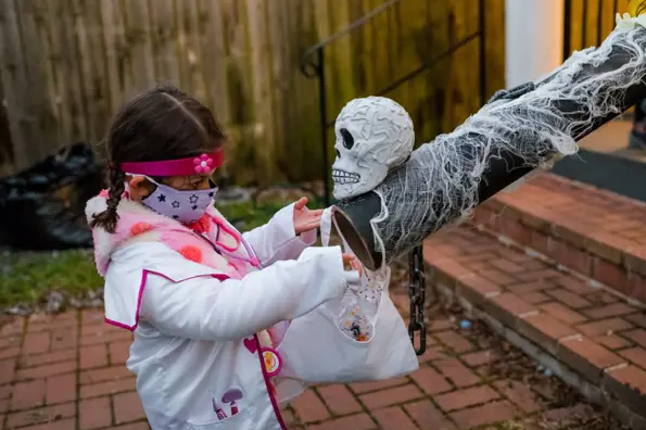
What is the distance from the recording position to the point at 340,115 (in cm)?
130

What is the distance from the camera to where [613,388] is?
2.66m

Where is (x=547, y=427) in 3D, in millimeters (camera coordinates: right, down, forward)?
(865, 817, 2685)

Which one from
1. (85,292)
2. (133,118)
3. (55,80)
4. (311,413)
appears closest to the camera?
(133,118)

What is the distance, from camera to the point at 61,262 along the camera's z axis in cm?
468

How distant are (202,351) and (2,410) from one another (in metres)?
1.88

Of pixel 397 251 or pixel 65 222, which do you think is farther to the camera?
pixel 65 222

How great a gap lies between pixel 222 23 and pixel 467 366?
12.2 ft

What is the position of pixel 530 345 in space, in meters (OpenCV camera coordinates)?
(0.94, 0.60, 3.17)

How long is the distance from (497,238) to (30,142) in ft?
12.2

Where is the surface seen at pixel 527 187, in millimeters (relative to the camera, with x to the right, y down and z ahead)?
(1263, -171, 4307)

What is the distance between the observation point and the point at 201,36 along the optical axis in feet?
18.7

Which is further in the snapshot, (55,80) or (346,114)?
(55,80)

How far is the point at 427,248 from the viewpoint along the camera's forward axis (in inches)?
167

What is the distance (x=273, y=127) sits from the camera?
599 cm

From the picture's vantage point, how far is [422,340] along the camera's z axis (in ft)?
5.05

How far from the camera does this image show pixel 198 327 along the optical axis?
1.45m

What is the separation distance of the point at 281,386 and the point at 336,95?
14.6ft

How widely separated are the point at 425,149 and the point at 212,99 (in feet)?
15.6

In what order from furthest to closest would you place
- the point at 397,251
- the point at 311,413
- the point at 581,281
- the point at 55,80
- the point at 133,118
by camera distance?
the point at 55,80, the point at 581,281, the point at 311,413, the point at 133,118, the point at 397,251

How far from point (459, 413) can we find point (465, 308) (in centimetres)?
93

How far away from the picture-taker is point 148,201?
165 cm
